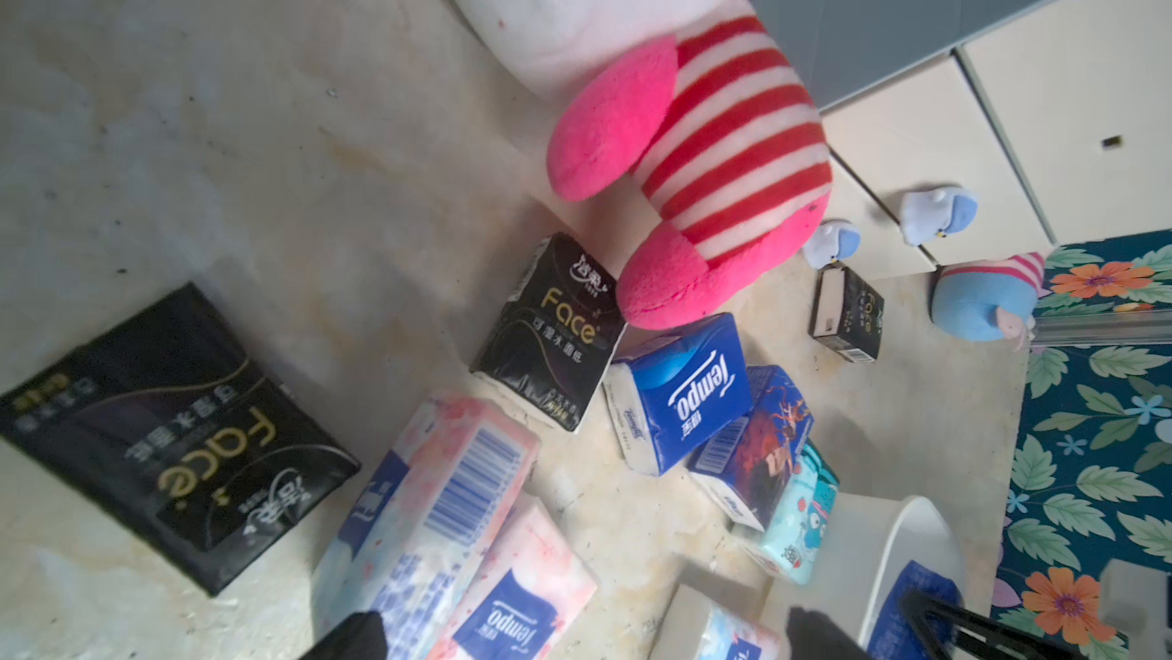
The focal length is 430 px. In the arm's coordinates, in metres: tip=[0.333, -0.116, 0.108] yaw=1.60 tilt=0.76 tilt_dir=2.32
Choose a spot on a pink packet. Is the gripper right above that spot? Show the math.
Pink packet: at (510, 615)
Going straight down, the gripper lands at: (483, 543)
Error right in the picture ≈ 0.009 m
Error up in the picture ≈ -0.025 m
Picture right, in the arm's axes = (cos(yaw), sin(yaw)) = (cos(1.60), sin(1.60)) = (-0.029, 1.000)
Picture up, in the arm's axes = (-sin(yaw), cos(yaw)) = (-1.000, -0.029)
Move = error right · picture right + error up · picture up = 0.009 · (-0.029, 1.000) + (-0.025) · (-1.000, -0.029) = (0.025, 0.010) m
Target = tip + move = (0.333, -0.116) + (0.025, 0.010) = (0.358, -0.106) m
Length of the move = √(0.025² + 0.010²) = 0.027 m
Lined up (within 0.02 m)? 0.027 ≥ 0.02, so no
